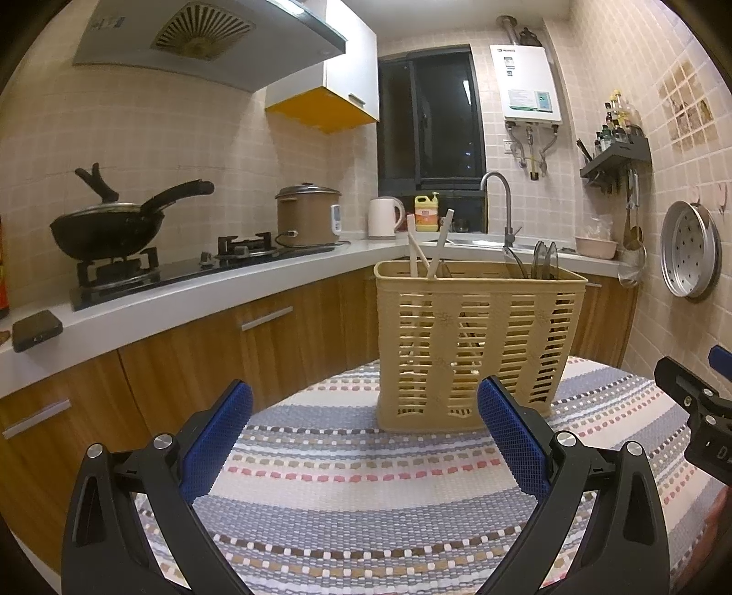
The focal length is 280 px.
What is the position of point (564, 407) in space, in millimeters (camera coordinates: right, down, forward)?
(219, 115, 241)

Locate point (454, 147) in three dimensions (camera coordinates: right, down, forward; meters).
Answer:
(0.537, -0.959, 1.473)

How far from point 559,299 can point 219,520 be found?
316mm

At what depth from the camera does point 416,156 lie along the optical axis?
62.83 inches

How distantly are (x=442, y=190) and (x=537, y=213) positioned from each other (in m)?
0.597

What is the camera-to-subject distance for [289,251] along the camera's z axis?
84.0cm

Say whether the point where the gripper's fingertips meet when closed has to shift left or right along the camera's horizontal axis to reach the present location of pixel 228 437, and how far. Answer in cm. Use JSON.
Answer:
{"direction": "left", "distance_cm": 5.0}

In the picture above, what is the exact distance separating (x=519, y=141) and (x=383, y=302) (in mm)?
1597

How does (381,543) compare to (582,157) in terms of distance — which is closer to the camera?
(381,543)

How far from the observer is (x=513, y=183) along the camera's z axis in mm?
1333

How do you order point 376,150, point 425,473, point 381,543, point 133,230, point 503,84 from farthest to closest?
point 376,150, point 503,84, point 133,230, point 425,473, point 381,543

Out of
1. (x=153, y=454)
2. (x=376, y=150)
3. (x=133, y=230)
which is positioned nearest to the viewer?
(x=153, y=454)

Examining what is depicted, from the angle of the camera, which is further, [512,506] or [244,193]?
[244,193]

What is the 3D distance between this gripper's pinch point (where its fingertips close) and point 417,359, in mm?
95

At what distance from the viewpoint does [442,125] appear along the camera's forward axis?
1.464 m

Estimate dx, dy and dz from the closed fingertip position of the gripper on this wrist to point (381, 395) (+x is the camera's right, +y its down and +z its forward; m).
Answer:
(0.013, 0.045, 0.107)

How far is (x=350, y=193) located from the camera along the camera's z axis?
5.039 feet

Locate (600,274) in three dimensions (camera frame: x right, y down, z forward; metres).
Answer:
(0.885, -0.112, 0.789)

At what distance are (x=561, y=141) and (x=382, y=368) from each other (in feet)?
5.555

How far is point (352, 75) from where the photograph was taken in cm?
103.5

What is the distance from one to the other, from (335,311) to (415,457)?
22.67 inches

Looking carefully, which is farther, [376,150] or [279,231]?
[376,150]

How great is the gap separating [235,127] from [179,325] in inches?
39.94

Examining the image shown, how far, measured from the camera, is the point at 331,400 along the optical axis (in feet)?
0.949

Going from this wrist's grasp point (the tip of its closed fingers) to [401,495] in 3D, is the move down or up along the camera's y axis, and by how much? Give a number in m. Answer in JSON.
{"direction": "down", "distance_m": 0.107}

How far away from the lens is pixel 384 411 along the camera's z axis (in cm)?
24.1

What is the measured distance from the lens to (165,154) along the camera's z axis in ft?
2.257
